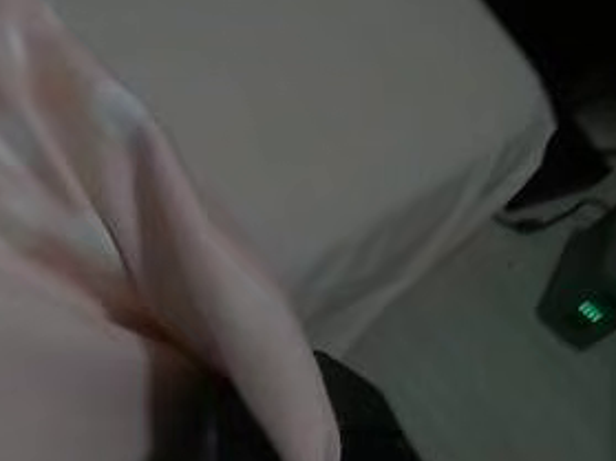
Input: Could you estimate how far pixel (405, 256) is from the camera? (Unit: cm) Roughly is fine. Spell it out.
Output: Seventy-two centimetres
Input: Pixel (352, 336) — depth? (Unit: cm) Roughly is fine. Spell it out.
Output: Seventy-two centimetres
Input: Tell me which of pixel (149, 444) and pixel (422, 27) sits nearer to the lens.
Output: Pixel (149, 444)
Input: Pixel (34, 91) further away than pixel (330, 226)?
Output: No
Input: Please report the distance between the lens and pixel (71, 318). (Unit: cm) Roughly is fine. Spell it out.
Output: Nine centimetres
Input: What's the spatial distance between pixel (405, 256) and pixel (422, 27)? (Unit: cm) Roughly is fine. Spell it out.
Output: Twenty-six centimetres
